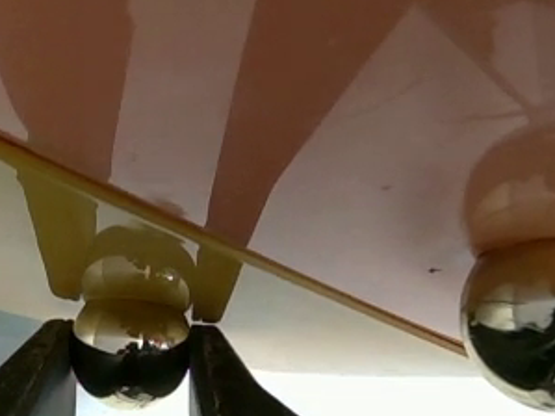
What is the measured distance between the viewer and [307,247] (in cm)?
9.9

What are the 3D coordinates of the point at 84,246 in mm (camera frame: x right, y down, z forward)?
(-28, 6, 105)

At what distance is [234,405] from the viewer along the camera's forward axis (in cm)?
9.6

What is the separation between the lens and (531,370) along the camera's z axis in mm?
88

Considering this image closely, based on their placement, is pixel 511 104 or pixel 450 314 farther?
pixel 450 314

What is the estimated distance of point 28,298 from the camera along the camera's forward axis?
0.145 m

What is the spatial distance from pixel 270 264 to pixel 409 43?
56 millimetres

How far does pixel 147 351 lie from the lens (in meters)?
0.126

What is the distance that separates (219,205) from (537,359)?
0.132 ft

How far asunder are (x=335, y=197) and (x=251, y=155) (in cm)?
1.3

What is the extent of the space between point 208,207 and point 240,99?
0.085ft

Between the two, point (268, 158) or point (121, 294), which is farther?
point (121, 294)

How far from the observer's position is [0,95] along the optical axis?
6.7cm

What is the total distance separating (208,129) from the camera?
0.070m

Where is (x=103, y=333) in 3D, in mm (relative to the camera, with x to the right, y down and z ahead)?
(-31, 22, 125)

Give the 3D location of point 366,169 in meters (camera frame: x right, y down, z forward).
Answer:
(0.009, -0.004, 0.076)

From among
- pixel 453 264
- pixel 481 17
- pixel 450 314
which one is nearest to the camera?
pixel 481 17

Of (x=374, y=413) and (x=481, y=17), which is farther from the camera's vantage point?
(x=374, y=413)

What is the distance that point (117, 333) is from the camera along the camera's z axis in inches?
4.93

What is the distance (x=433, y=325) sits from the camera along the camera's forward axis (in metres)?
0.133

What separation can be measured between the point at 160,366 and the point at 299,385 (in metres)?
0.301

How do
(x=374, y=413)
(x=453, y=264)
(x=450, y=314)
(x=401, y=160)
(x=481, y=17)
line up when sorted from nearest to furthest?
(x=481, y=17) < (x=401, y=160) < (x=453, y=264) < (x=450, y=314) < (x=374, y=413)
